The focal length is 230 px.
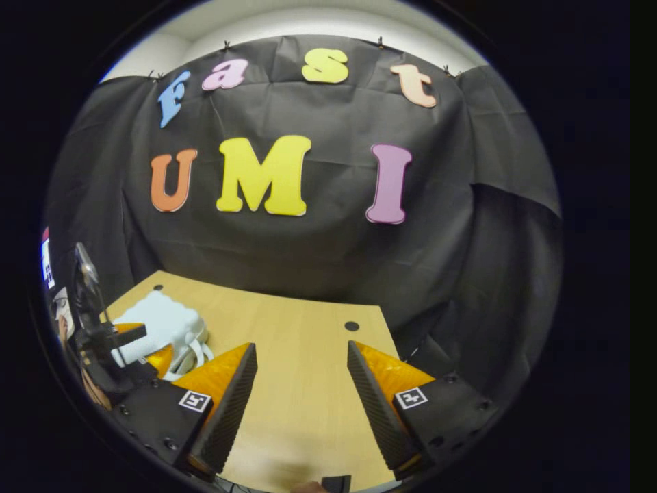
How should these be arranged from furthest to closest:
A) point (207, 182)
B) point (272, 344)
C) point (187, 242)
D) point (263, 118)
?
1. point (187, 242)
2. point (207, 182)
3. point (263, 118)
4. point (272, 344)

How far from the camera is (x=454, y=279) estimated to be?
899mm

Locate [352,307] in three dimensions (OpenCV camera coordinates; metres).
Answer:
(0.102, 0.285, 0.848)

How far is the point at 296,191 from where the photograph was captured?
28.09 inches

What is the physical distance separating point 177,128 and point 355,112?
818mm

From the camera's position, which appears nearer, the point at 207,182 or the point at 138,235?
the point at 207,182

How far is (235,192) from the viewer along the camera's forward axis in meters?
0.723

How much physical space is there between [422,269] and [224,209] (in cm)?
86.1

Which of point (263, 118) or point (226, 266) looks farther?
point (226, 266)

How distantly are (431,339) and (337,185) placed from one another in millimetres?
1016

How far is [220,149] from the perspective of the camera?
0.679 meters

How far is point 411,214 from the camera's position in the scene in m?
0.789

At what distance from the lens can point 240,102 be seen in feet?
2.013

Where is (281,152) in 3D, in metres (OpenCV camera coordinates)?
(-0.156, -0.377, 0.675)

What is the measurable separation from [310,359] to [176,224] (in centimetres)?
87.6

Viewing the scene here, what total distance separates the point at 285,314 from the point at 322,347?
0.708 ft

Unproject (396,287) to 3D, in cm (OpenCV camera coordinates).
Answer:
(29.7, 19.9, 87.7)

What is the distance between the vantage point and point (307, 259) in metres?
0.803

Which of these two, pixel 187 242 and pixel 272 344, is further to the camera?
pixel 187 242

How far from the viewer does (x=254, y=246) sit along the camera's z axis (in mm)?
779

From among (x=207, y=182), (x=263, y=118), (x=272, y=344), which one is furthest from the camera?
(x=207, y=182)

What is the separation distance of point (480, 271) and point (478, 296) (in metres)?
0.133

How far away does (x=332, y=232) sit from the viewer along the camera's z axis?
0.757 m
